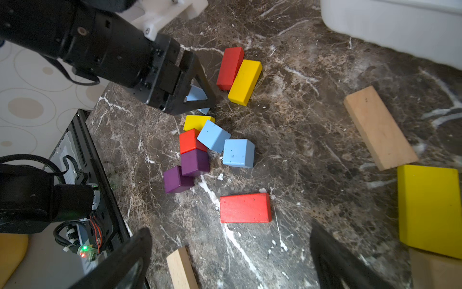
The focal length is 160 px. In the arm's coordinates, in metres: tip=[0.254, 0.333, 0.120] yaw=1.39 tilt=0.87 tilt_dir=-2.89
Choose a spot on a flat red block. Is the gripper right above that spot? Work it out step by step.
Flat red block: pixel (244, 207)
Where the gripper would land: (269, 218)
Offset right in the picture: about -0.028 m
Offset up in the picture: about 0.009 m
Picture right, in the arm's axes = (cos(yaw), sin(yaw)) = (cos(1.39), sin(1.39)) = (0.180, 0.984)
Picture up, in the arm's axes = (-sin(yaw), cos(yaw)) = (-0.984, 0.180)
Move = offset right * picture right + offset up * picture up = -0.028 * (0.180, 0.984) + 0.009 * (-0.984, 0.180) = (-0.014, -0.026) m
New position = tip + move = (0.254, 0.333) + (-0.014, -0.026) = (0.240, 0.307) m
Length of the move = sqrt((-0.014)^2 + (-0.026)^2) = 0.030 m
Lined up (within 0.02 m)? 0.030 >= 0.02, so no
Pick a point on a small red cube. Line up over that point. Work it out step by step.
Small red cube: pixel (189, 141)
Where the gripper would land: (269, 218)
Offset right in the picture: about -0.103 m
Offset up in the picture: about 0.091 m
Picture right, in the arm's axes = (cos(yaw), sin(yaw)) = (cos(1.39), sin(1.39)) = (0.180, 0.984)
Picture up, in the arm's axes = (-sin(yaw), cos(yaw)) = (-0.984, 0.180)
Move = offset right * picture right + offset up * picture up = -0.103 * (0.180, 0.984) + 0.091 * (-0.984, 0.180) = (-0.108, -0.085) m
New position = tip + move = (0.254, 0.333) + (-0.108, -0.085) = (0.146, 0.248) m
Length of the move = sqrt((-0.108)^2 + (-0.085)^2) = 0.137 m
Lined up before moving (within 0.02 m)? 0.137 >= 0.02, so no
